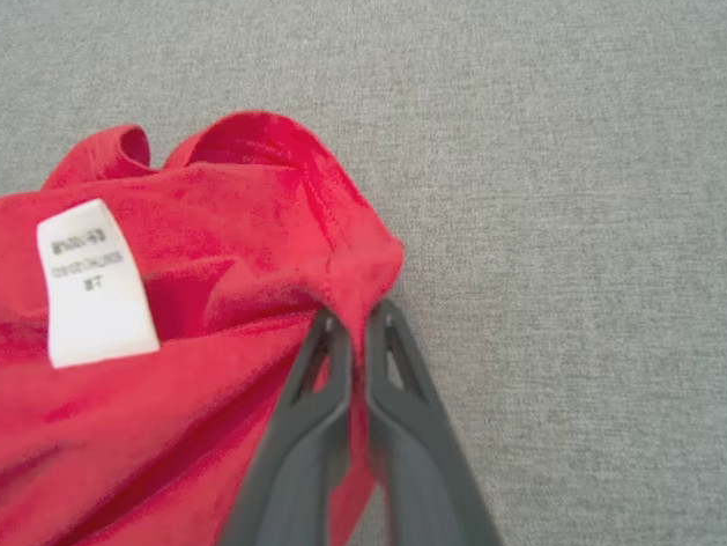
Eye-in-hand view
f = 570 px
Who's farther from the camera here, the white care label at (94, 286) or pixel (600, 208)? pixel (600, 208)
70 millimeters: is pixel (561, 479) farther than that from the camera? yes
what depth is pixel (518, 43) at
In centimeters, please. 22.9 centimeters
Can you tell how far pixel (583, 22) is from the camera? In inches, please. 9.1 inches
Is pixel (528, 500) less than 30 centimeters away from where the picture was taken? yes
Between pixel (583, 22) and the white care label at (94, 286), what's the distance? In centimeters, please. 20.8 centimeters
